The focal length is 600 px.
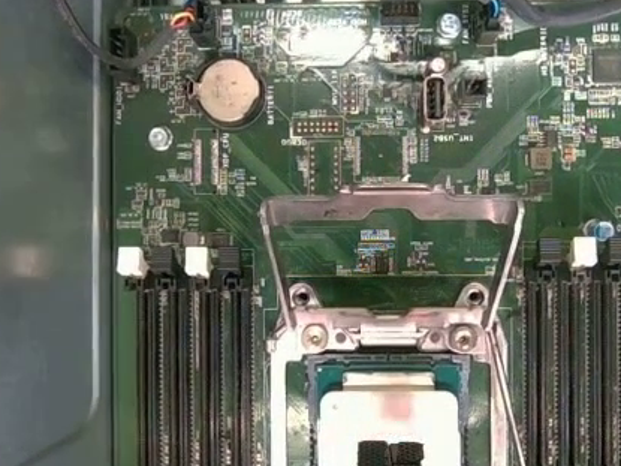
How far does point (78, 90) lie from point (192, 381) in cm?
9.7

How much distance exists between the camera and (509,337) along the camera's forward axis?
185 millimetres

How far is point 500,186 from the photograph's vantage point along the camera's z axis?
7.33 inches

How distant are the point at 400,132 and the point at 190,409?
0.369 feet

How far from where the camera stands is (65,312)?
177mm

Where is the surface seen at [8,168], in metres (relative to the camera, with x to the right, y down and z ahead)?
(-0.073, -0.016, 0.150)

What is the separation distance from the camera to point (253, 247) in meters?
0.20

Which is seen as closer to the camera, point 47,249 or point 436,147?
point 47,249

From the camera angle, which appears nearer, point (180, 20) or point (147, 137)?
point (180, 20)

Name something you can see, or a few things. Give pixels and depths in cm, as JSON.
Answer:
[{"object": "cpu cover", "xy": [391, 203], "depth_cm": 18.4}]

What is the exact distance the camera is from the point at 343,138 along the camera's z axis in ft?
0.63

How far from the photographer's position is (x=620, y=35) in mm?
184

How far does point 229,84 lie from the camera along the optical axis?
0.624ft

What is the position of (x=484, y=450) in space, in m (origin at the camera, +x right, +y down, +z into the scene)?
(0.055, 0.069, 0.184)

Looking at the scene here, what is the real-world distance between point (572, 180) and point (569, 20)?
0.05 m

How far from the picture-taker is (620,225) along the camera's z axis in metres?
0.18
